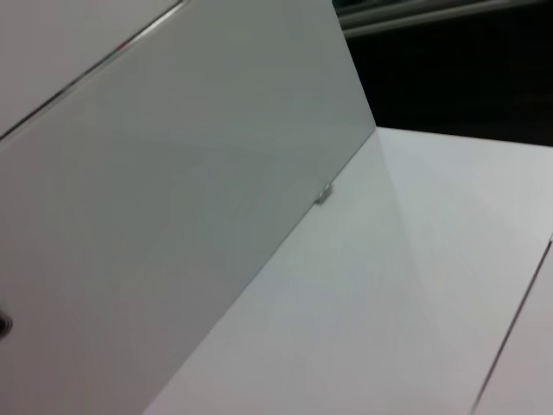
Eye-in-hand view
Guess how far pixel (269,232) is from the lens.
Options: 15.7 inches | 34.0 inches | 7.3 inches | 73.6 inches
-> 34.0 inches
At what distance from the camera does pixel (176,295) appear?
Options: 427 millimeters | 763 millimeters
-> 763 millimeters
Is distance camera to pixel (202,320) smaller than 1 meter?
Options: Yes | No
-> Yes
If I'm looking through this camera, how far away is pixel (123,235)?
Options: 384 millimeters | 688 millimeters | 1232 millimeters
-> 688 millimeters
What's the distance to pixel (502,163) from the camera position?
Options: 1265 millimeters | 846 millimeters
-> 846 millimeters
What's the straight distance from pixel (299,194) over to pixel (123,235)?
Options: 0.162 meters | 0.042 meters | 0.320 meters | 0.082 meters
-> 0.320 meters
